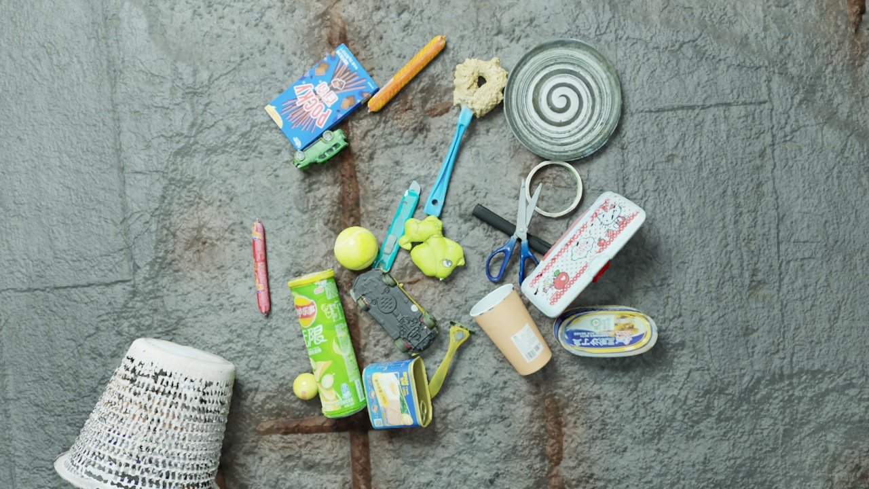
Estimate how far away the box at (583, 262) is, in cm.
90.1
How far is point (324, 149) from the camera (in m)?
0.925
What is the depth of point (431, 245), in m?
0.935
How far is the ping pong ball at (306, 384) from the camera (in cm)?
96.5
